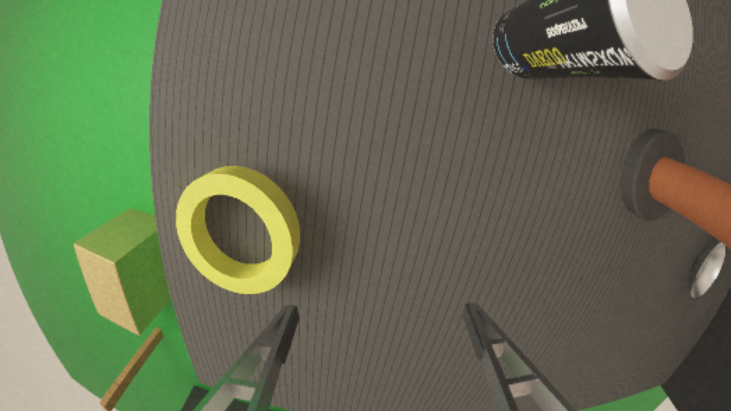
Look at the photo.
Lateral shift needed to align the end effector with the roll of tape @ (269,209)? No need to be exact.
left 8 centimeters
Q: lateral offset of the can @ (600,24) from the end effector's fingertips. No need to be exact.
right 8 centimeters
I need the approach-axis distance from the fingertips to the roll of tape @ (269,209). No need to be exact.
about 9 centimeters
Compute the distance between the fingertips and the spot at pixel (215,205). No need to be exact.
about 18 centimeters
In which direction and by how much should the end effector translate sideways to align with the spot at pixel (173,25)? No need to be exact.
left 17 centimeters
